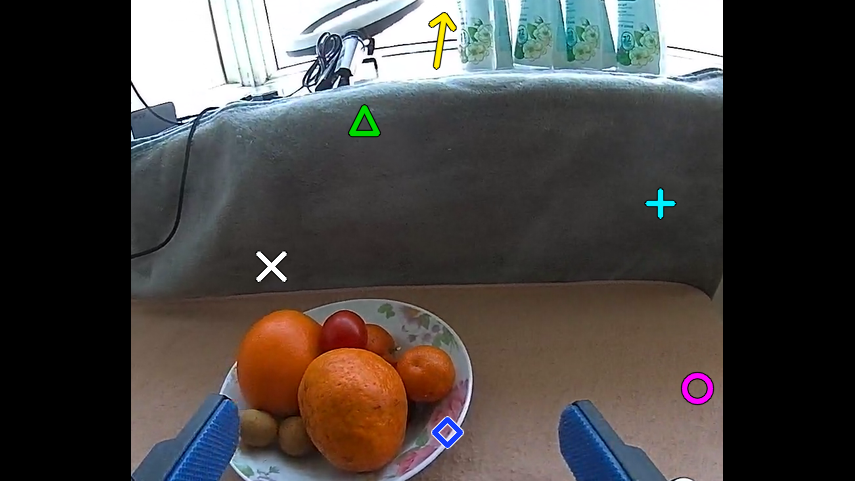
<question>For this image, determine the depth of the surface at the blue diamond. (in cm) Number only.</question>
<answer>20.7</answer>
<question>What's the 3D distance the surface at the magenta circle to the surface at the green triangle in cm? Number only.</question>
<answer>31.3</answer>
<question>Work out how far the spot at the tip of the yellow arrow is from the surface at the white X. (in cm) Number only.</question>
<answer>87.2</answer>
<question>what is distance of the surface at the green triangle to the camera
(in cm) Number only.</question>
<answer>28.7</answer>
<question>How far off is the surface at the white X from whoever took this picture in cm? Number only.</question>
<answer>35.1</answer>
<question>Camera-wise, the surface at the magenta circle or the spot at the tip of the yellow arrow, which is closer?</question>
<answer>surface at the magenta circle</answer>
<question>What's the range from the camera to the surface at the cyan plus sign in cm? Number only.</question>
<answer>28.8</answer>
